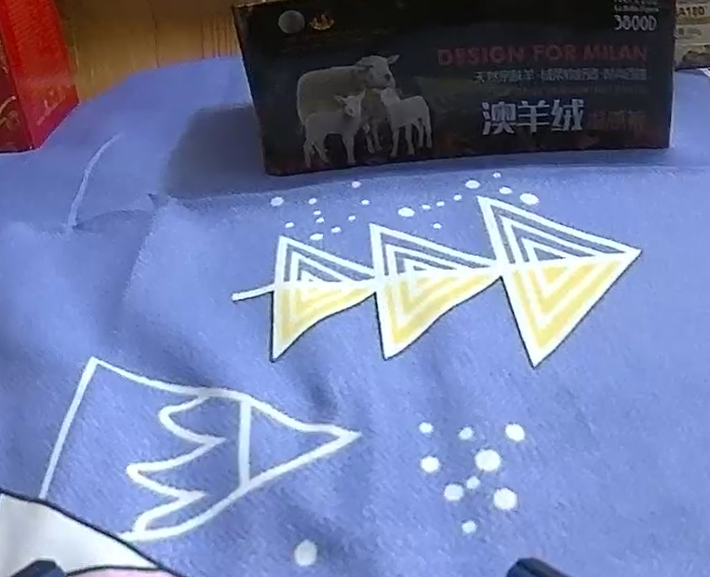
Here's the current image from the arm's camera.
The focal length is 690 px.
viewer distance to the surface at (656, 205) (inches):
10.5
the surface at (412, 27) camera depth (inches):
11.1
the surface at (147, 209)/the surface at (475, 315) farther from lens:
surface at (147, 209)
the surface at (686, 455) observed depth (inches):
6.7
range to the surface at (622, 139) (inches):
12.3
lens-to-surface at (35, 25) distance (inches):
16.1
